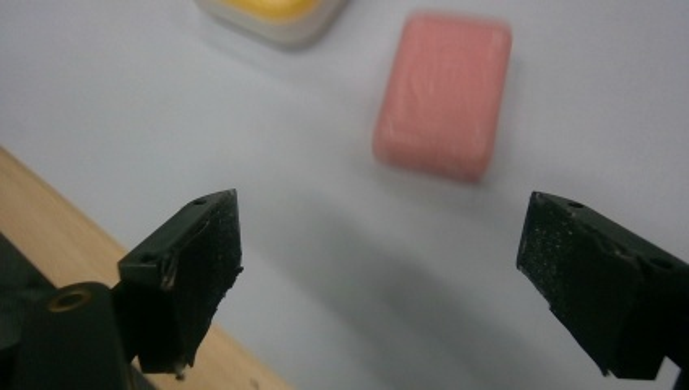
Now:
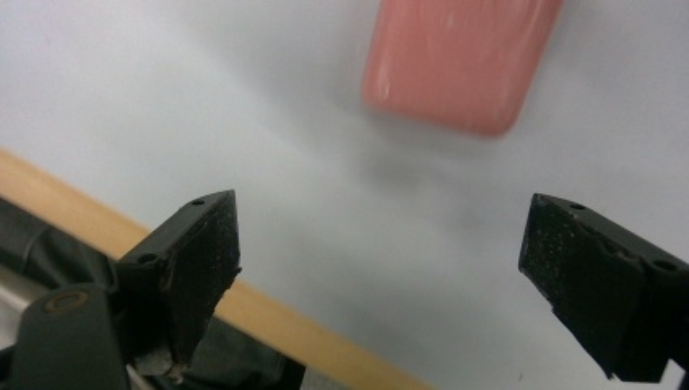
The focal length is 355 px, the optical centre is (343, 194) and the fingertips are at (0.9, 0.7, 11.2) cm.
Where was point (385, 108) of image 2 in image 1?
[391, 147]
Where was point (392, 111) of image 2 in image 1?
[396, 149]
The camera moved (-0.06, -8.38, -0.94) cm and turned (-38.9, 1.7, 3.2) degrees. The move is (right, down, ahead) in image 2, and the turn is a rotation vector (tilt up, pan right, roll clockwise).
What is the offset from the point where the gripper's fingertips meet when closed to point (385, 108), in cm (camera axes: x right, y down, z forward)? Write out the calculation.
In image 1: (391, 147)
Lens distortion: small
Without the rotation = (391, 147) rotated by (38.9, -1.7, -3.2) degrees = (386, -182)
Disparity in y = -182 - 108 = -290 px
Pixels from centre = -182 - 194 = -376 px
Depth = (focal length × move down - pixels from centre × move ahead) / disparity = (355 × (-8.38) - (-376) × (-0.94)) / (-290) = (-2974.9 - 353.44) / (-290) = -3328.34 / (-290) = 11.5 cm
Right of the camera = (x - centre x) × depth / focal length = (385 - 343) × 11.5 / 355 = 1.4 cm
Down from the camera = (y - centre y) × depth / focal length = (108 - 194) × 11.5 / 355 = -2.8 cm
Offset = (right, down, depth) - fingertips = (1.4, -2.8, 11.5) - (0.9, 0.7, 11.2) = (0.5, -3.5, 0.3) cm
Would the fingertips close on that exact spot? no
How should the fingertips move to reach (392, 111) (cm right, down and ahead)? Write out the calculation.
In image 1: (396, 149)
Lens distortion: small
Without the rotation = (396, 149) rotated by (38.9, -1.7, -3.2) degrees = (393, -179)
Disparity in y = -179 - 111 = -290 px
Pixels from centre = -179 - 194 = -373 px
Depth = (focal length × move down - pixels from centre × move ahead) / disparity = (355 × (-8.38) - (-373) × (-0.94)) / (-290) = (-2974.9 - 350.62) / (-290) = -3325.52 / (-290) = 11.5 cm
Right of the camera = (x - centre x) × depth / focal length = (392 - 343) × 11.5 / 355 = 1.6 cm
Down from the camera = (y - centre y) × depth / focal length = (111 - 194) × 11.5 / 355 = -2.7 cm
Offset = (right, down, depth) - fingertips = (1.6, -2.7, 11.5) - (0.9, 0.7, 11.2) = (0.7, -3.4, 0.3) cm
Would the fingertips close on that exact spot? no
